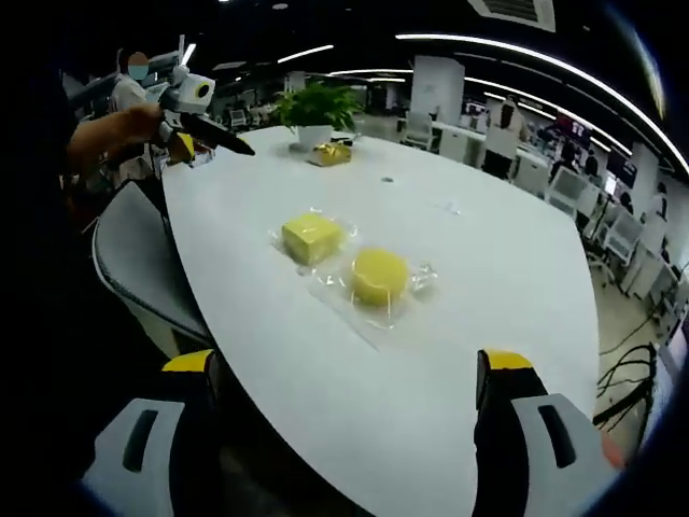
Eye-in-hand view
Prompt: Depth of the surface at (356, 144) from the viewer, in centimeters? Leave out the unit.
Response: 109.6

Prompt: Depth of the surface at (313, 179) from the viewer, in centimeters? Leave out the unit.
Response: 66.6

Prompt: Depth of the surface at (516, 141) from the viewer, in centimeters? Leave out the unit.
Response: 174.7

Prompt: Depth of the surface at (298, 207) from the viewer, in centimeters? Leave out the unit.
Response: 52.0

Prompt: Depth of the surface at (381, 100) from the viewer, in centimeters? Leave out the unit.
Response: 478.6

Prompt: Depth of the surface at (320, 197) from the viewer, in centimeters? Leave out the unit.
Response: 56.2

